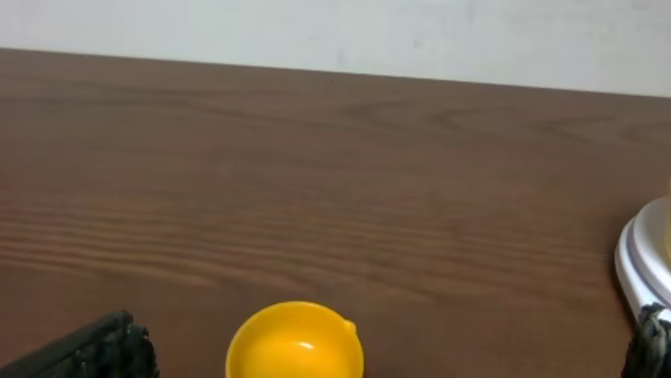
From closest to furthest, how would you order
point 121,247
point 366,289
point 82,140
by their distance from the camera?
point 366,289 → point 121,247 → point 82,140

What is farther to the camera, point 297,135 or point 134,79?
point 134,79

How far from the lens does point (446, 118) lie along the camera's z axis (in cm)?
51.5

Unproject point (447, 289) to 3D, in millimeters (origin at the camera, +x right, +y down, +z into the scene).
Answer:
(72, 64, 323)

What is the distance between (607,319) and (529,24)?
36.4 cm

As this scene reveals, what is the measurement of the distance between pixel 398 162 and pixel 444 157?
0.141 feet

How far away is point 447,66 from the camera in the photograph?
587mm

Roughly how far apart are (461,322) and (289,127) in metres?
0.26

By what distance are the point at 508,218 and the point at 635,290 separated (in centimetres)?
10.9

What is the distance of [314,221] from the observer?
1.239ft

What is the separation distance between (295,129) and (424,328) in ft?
0.83

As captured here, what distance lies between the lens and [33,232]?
14.45 inches

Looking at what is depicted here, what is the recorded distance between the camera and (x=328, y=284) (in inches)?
12.91

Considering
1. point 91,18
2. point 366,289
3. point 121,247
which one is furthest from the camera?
point 91,18

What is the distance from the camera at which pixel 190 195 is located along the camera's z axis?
40.4cm

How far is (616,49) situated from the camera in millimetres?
548

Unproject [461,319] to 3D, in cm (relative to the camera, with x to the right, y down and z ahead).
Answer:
(7.7, 7.9, 30.4)

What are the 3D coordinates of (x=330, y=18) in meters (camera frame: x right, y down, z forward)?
(-0.005, -0.193, 0.572)

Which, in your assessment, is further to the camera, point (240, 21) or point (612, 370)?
point (240, 21)

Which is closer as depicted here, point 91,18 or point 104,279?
point 104,279

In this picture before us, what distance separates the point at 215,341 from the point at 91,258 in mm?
112

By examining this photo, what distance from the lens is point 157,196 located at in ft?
1.32

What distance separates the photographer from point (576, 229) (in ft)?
1.22
